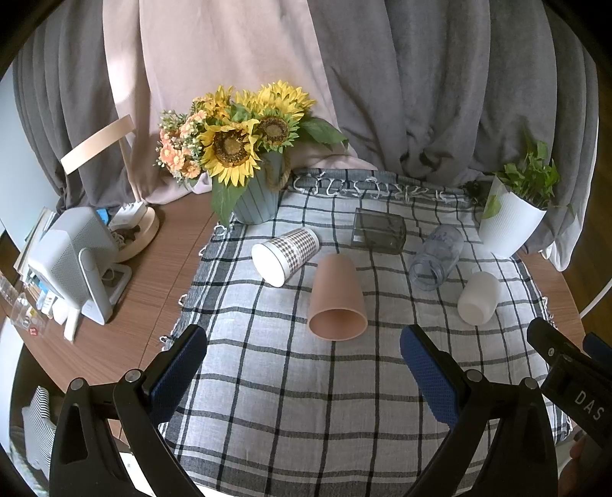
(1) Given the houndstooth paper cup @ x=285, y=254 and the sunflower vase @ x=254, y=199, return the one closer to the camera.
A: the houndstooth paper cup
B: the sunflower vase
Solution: A: the houndstooth paper cup
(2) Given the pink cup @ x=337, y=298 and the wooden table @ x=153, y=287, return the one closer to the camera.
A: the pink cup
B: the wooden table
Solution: A: the pink cup
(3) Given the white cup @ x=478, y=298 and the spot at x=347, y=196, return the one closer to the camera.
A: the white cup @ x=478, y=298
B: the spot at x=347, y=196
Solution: A: the white cup @ x=478, y=298
